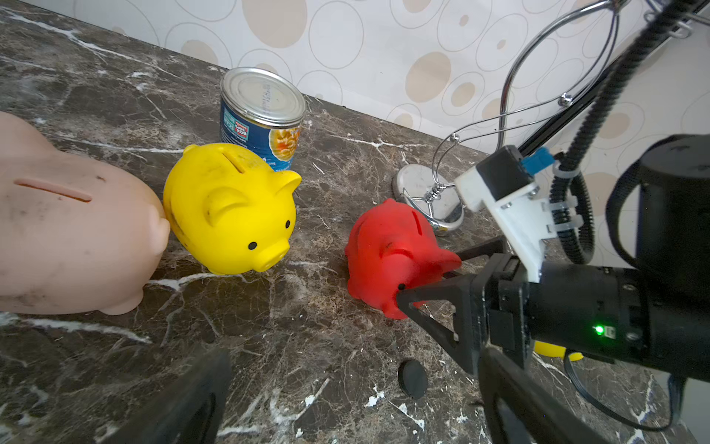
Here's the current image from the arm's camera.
quick q: the spot at (282, 319) farther from cam than the spot at (335, 15)?
(A) No (B) Yes
A
Which sits further from the lens, the spot at (409, 377) or the spot at (80, 13)?
(A) the spot at (409, 377) (B) the spot at (80, 13)
B
distance camera the spot at (93, 410)
(A) 8.8 centimetres (B) 17.0 centimetres
B
How much distance separates the camera from the spot at (76, 350)?
(A) 18.2 centimetres (B) 61.3 centimetres (C) 33.4 centimetres
A
